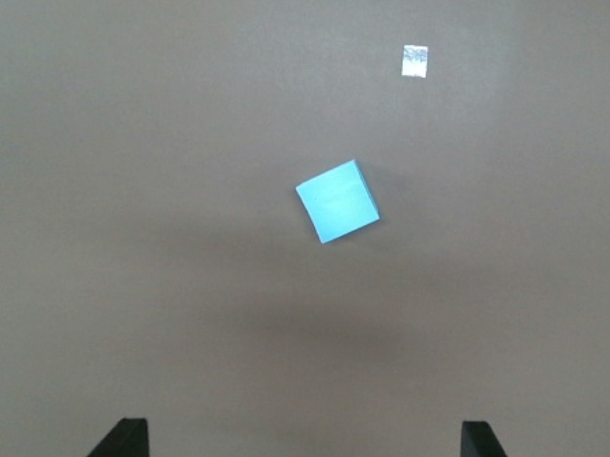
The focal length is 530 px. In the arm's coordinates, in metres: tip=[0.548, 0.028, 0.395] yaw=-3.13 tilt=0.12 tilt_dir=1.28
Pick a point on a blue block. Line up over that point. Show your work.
Blue block: at (339, 201)
Going straight down, the gripper lands at: (342, 222)
Gap right in the picture ≈ -0.003 m
Gap up in the picture ≈ 0.021 m
Picture right, in the arm's axes = (cos(yaw), sin(yaw)) = (cos(-3.13), sin(-3.13)) = (-1.000, -0.012)
Picture up, in the arm's axes = (-sin(yaw), cos(yaw)) = (0.012, -1.000)
Move = gap right × picture right + gap up × picture up = -0.003 × (-1.000, -0.012) + 0.021 × (0.012, -1.000) = (0.003, -0.021) m
Goal = tip + move = (0.548, 0.028) + (0.003, -0.021) = (0.551, 0.007) m
Distance to move = √(0.003² + (-0.021)²) = 0.021 m
Lined up before moving (within 0.02 m)? 0.021 ≥ 0.02, so no
